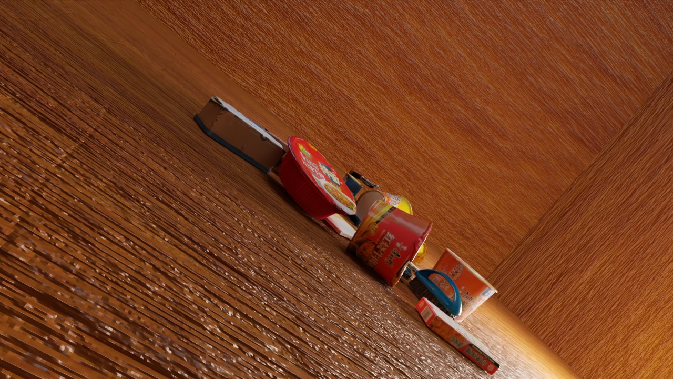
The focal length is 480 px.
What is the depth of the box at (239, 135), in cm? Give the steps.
Edges: (202, 108), (278, 162)
True span ≈ 17.8 cm
Span in the image = √((278 - 202)² + (162 - 108)²) = 93 px
Distance = focal length × true span / span in the image = 480 × 17.8 / 93 = 91.9 cm
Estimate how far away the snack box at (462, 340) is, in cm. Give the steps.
Edges: (416, 304), (498, 369)
True span ≈ 18.3 cm
Span in the image = √((498 - 416)² + (369 - 304)²) = 105 px
Distance = focal length × true span / span in the image = 480 × 18.3 / 105 = 83.7 cm
